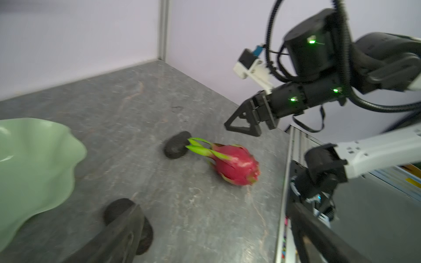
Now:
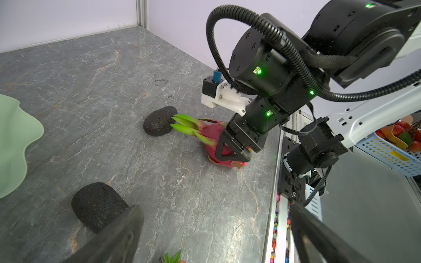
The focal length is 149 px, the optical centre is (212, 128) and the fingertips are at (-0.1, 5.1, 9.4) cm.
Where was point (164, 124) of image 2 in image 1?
[179, 148]
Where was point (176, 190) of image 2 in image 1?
[189, 209]
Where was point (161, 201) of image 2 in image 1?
[175, 218]
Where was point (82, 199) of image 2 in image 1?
[112, 212]
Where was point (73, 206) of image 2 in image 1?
[104, 219]
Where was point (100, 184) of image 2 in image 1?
[126, 200]
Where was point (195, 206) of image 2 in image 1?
[205, 225]
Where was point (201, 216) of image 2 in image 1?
[211, 235]
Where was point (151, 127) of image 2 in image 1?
[168, 149]
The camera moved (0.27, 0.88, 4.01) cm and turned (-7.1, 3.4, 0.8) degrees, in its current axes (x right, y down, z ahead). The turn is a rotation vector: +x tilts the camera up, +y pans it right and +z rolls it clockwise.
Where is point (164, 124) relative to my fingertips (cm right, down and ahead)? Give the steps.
In image 1: (179, 148)
Lens distortion: small
Corrected for the turn = (179, 148) rotated by (7.1, -3.4, -0.8) degrees = (170, 130)
Shift in x = 170 - 164 = 6 px, too small to triangulate
Depth: about 31.9 cm
Right of the camera = (x - centre x) * depth / focal length = (164 - 212) * 31.9 / 149 = -10.3 cm
Down from the camera = (y - centre y) * depth / focal length = (124 - 128) * 31.9 / 149 = -0.9 cm
From the fingertips = (right, down, depth) - fingertips = (-10.3, -0.9, 31.9) - (-0.1, 5.1, 9.4) = (-10.2, -6.0, 22.5) cm
Would the fingertips close on that exact spot? no
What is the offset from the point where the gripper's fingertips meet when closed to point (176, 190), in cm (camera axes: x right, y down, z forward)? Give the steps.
In image 1: (189, 209)
Lens distortion: small
Corrected for the turn = (189, 209) rotated by (7.1, -3.4, -0.8) degrees = (182, 188)
Shift in x = 182 - 176 = 6 px, too small to triangulate
Depth: about 28.5 cm
Right of the camera: about -7.0 cm
Down from the camera: about 11.1 cm
From the fingertips = (right, down, depth) - fingertips = (-7.0, 11.1, 28.5) - (-0.1, 5.1, 9.4) = (-6.9, 6.0, 19.1) cm
Would the fingertips close on that exact spot? no
